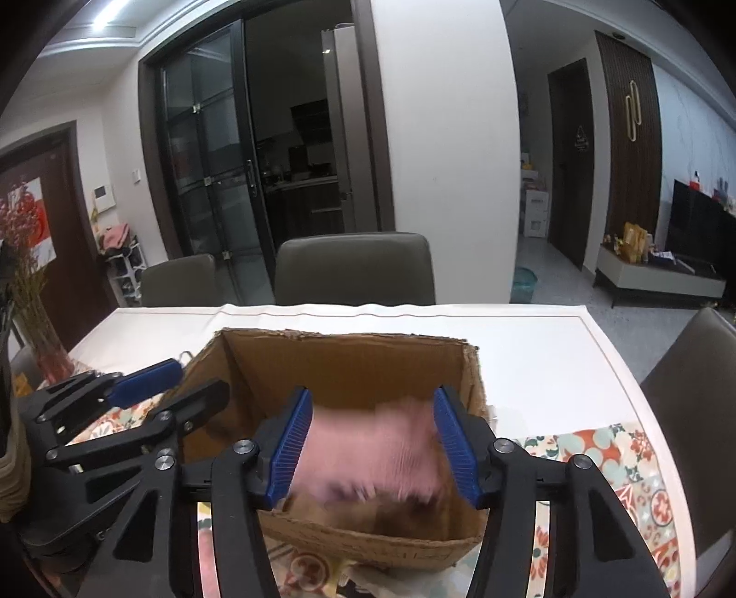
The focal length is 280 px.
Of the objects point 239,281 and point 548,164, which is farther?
point 548,164

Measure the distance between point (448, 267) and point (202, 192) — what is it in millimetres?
1544

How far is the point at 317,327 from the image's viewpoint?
51.4 cm

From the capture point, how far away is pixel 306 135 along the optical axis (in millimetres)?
2934

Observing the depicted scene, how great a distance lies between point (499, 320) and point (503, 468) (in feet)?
1.483

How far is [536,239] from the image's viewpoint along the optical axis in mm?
2971

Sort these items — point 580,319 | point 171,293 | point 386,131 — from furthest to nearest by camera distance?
point 386,131
point 171,293
point 580,319

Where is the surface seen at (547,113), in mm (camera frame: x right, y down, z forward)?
(2037, -2375, 2186)

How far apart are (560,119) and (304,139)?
10.037 feet

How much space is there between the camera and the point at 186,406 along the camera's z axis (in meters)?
0.108

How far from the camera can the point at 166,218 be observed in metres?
1.474

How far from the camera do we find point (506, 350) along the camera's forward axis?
409mm

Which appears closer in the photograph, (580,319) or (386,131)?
(580,319)

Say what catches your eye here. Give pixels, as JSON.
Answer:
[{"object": "pink cloth", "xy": [368, 456]}]

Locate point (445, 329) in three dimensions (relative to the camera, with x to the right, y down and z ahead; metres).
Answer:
(0.124, 0.021, 0.473)

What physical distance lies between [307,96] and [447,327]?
11.467 feet

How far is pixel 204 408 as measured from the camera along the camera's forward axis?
0.112m

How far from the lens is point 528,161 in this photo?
297.1cm
